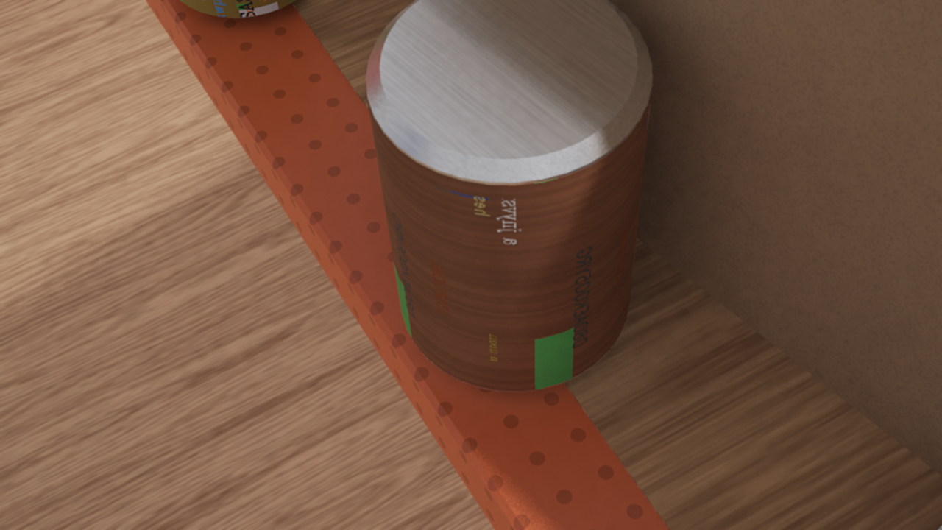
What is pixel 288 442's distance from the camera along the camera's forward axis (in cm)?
135.5

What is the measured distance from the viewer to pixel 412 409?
1372 millimetres

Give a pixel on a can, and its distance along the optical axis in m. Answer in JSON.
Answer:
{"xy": [511, 181], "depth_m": 0.308}

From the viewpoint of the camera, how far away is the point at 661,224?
410 mm

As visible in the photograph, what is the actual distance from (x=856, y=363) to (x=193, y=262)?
1.210 metres

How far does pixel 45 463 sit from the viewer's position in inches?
53.30

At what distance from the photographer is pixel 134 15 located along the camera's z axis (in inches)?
68.82

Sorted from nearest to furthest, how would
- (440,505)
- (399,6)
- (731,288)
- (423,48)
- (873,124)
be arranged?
(873,124), (423,48), (731,288), (399,6), (440,505)

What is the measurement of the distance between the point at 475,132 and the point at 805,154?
0.089 m

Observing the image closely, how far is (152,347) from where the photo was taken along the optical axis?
143.2 centimetres

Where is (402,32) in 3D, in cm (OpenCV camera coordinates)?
(-1.8, -6.1, 33.3)

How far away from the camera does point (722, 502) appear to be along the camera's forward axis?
0.371 metres

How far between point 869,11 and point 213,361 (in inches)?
47.44

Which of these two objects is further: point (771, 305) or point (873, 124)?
point (771, 305)

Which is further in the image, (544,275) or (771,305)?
(771,305)

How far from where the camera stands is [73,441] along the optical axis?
4.488 feet

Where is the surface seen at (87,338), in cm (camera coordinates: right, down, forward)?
(-43.4, 8.3, 144.4)

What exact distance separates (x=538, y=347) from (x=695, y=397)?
56 mm
